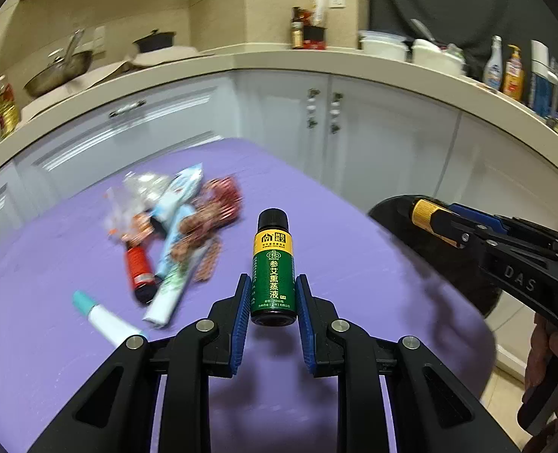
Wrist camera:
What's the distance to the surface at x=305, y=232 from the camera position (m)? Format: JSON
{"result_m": 0.223}

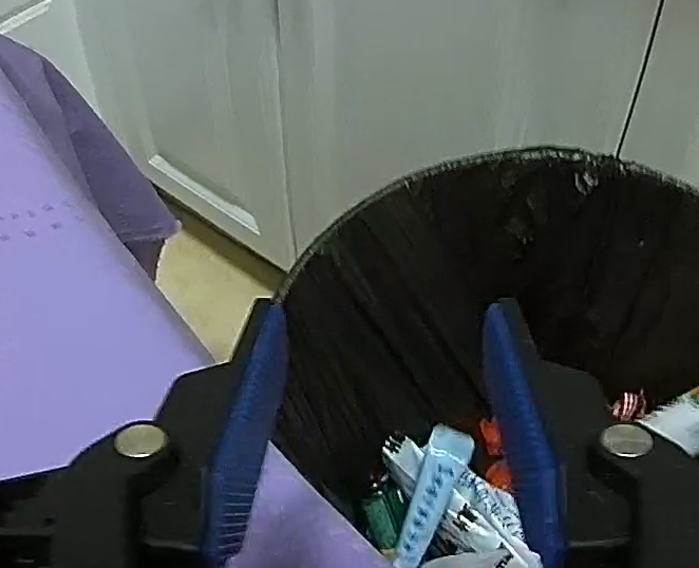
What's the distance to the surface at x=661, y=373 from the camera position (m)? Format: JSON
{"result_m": 0.370}

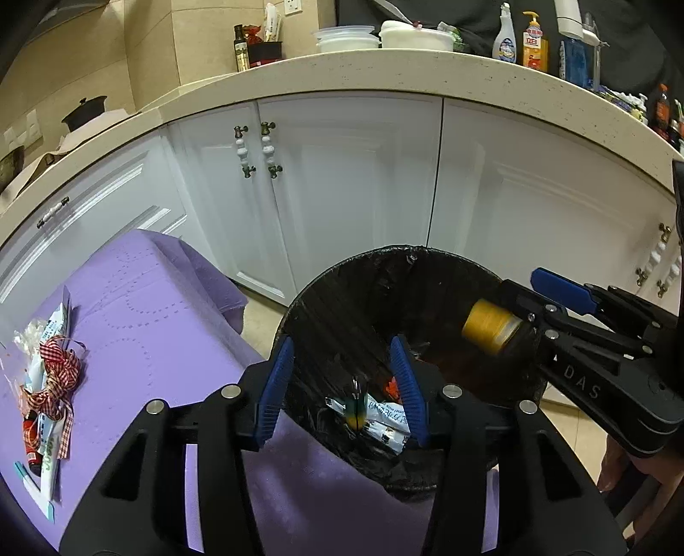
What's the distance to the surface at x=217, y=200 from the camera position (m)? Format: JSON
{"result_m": 0.672}

